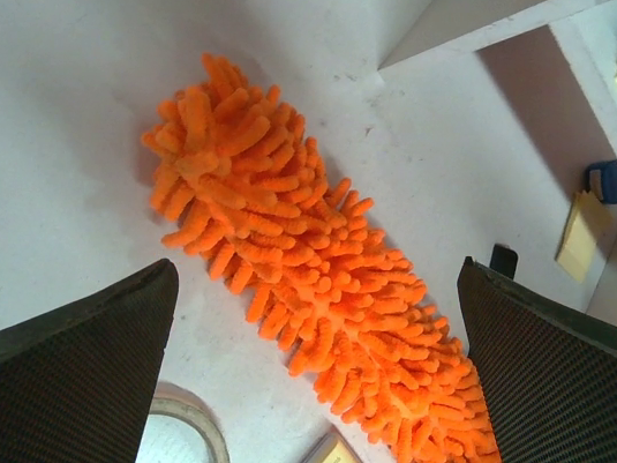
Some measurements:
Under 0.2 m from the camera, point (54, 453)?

Yep.

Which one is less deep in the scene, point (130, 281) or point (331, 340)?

Point (130, 281).

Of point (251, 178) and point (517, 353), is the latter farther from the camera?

Nope.

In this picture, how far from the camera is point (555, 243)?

0.403 m.

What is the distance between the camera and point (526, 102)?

0.378 m.

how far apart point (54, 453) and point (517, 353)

0.097 m.

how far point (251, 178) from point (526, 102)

0.284 m.

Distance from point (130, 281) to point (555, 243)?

0.390 m.

